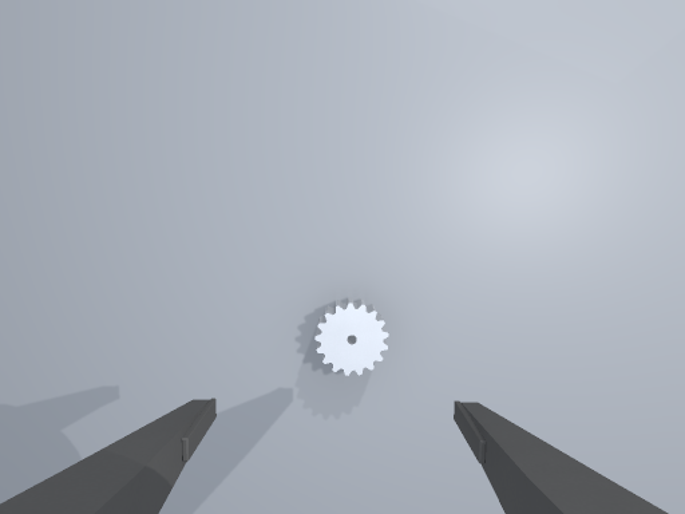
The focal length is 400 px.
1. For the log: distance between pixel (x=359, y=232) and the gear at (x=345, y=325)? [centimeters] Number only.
5.9
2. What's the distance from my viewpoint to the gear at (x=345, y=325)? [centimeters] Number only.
23.2
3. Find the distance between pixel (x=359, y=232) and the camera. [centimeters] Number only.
25.0
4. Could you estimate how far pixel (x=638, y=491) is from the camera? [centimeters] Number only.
26.2
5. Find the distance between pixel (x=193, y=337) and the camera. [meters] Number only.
0.254
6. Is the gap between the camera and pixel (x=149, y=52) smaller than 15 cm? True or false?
false
